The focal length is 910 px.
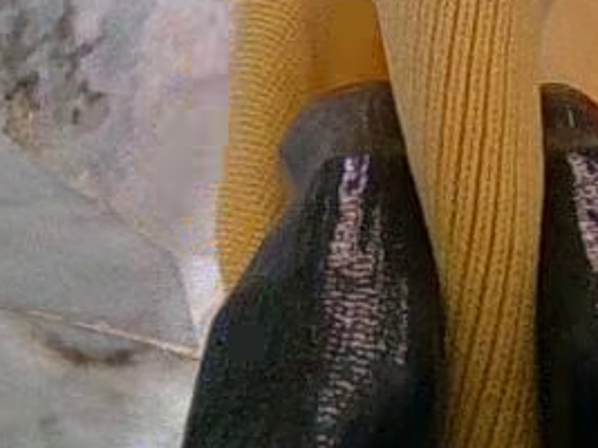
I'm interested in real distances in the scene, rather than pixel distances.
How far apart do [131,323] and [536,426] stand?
0.788m

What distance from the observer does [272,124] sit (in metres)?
0.094

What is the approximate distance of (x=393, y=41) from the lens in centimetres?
7.2

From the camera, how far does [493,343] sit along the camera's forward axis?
6.2 cm

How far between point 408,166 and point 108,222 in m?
0.829

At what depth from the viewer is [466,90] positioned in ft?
0.216

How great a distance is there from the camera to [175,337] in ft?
2.688

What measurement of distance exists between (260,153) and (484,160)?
3.5 centimetres

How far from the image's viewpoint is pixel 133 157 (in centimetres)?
90.4

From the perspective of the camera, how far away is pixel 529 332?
6.3 cm

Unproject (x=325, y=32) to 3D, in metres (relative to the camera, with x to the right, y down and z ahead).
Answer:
(0.003, -0.021, 0.098)

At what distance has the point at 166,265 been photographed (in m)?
0.849

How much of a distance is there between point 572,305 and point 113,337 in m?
0.794

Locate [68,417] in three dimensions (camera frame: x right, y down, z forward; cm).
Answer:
(-18.7, 15.7, 80.2)

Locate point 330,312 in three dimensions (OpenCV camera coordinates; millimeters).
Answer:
(2, 5, 58)

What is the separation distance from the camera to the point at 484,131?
0.213 ft

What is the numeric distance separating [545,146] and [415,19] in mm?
14
